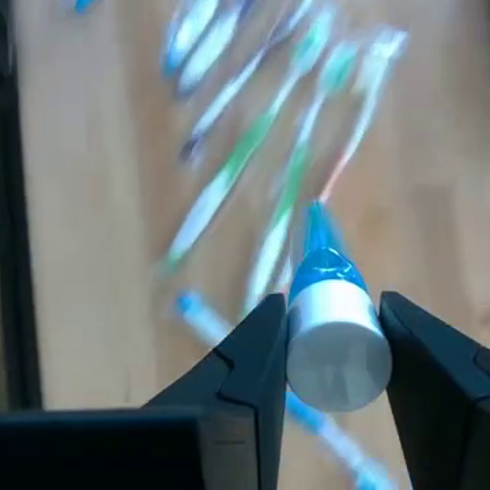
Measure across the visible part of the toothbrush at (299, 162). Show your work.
True size ≈ 19.3 cm
Opposite edges: (243, 308), (347, 42)
Apparent size = √((347 - 243)² + (308 - 42)²) = 286 px
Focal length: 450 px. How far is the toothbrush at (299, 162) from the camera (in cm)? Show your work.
Depth = focal length × true size / apparent size = 450 × 19.3 / 286 = 30.4 cm
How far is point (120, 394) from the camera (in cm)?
27.4
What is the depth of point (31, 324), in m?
0.28
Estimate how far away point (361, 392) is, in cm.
9.0
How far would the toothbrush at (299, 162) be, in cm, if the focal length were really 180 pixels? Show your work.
Depth = focal length × true size / apparent size = 180 × 19.3 / 286 = 12.1 cm
